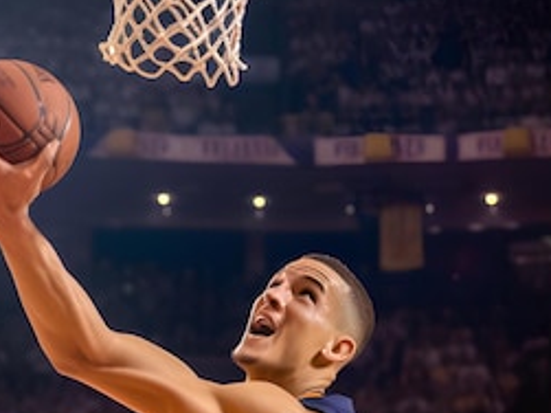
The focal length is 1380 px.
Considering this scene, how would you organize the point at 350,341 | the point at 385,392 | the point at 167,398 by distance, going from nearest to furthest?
the point at 167,398
the point at 350,341
the point at 385,392

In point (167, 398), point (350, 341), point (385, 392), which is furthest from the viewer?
point (385, 392)

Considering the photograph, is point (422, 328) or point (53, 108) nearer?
point (53, 108)

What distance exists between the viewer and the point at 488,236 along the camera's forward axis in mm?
14580

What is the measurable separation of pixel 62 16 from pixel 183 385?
1207 cm

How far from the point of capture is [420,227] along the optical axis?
14.1 meters

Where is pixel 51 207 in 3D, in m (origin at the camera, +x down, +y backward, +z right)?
(0.01, -14.32, -2.33)

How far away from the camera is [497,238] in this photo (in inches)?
574

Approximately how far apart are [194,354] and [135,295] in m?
0.91

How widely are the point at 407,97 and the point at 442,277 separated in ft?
6.14

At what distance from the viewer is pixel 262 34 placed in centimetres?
1494

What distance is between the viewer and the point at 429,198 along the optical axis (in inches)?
556

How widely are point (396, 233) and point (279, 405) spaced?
1122 cm

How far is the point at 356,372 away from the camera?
13134 mm

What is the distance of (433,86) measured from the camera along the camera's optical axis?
555 inches

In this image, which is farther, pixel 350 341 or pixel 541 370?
pixel 541 370

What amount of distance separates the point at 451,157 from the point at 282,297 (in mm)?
10182

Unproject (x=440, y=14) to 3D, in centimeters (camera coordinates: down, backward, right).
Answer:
(-200, -1456, 171)

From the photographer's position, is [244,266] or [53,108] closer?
[53,108]

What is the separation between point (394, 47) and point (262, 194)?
2070 mm

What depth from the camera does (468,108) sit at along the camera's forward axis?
13832 millimetres

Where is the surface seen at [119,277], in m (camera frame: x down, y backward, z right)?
(0.73, -14.14, -1.60)

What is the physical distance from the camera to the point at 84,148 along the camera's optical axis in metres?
13.2
